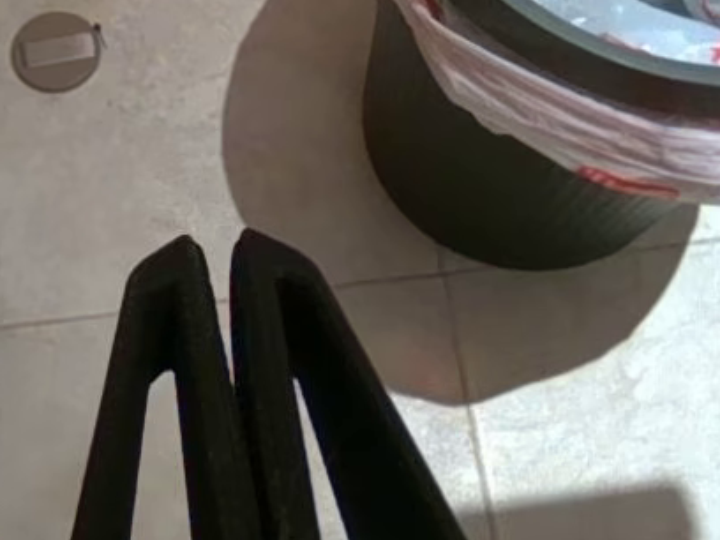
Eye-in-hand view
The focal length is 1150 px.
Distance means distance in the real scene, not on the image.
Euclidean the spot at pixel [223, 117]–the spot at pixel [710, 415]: 34 centimeters
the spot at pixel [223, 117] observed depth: 74 centimeters
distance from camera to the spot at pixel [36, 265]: 69 centimeters
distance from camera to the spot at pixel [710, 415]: 71 centimeters
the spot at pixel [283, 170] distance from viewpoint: 73 centimeters
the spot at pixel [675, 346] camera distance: 72 centimeters
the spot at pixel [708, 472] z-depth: 70 centimeters
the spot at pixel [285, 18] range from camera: 76 centimeters
